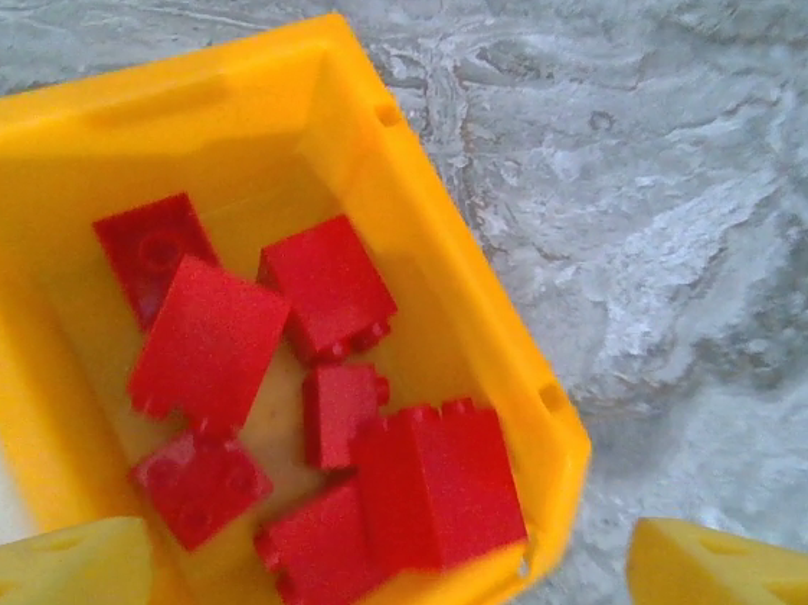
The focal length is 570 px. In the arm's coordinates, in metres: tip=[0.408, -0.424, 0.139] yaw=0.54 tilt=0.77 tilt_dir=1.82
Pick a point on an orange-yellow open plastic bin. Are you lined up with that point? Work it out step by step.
Orange-yellow open plastic bin: at (490, 337)
Going straight down, the gripper lands at: (315, 530)
Error right in the picture ≈ 0.038 m
Error up in the picture ≈ 0.050 m
Picture right, in the arm's axes = (cos(yaw), sin(yaw)) = (cos(0.54), sin(0.54)) = (0.858, 0.514)
Picture up, in the arm's axes = (-sin(yaw), cos(yaw)) = (-0.514, 0.858)
Move = error right × picture right + error up × picture up = 0.038 × (0.858, 0.514) + 0.050 × (-0.514, 0.858) = (0.007, 0.062) m
New position = tip + move = (0.408, -0.424) + (0.007, 0.062) = (0.415, -0.362) m
Distance to move = √(0.007² + 0.062²) = 0.062 m
Lined up (within 0.02 m)? 0.062 ≥ 0.02, so no
